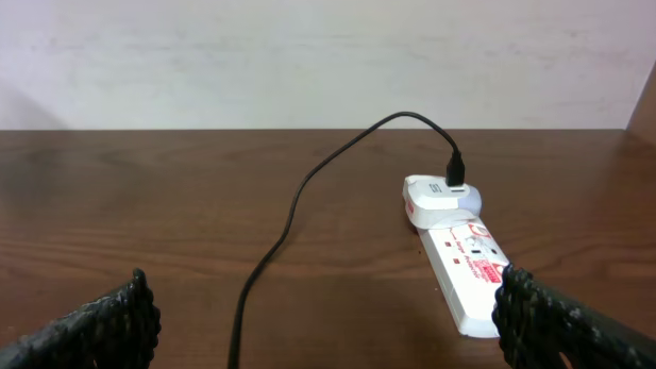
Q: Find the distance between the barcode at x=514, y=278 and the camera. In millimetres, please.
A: There isn't a barcode in this view.
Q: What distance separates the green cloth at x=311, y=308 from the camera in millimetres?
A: This image doesn't seem to have a green cloth in it.
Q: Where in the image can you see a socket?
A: x=467, y=265
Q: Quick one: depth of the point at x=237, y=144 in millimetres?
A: Looking through the camera, the point at x=237, y=144 is about 566 mm away.
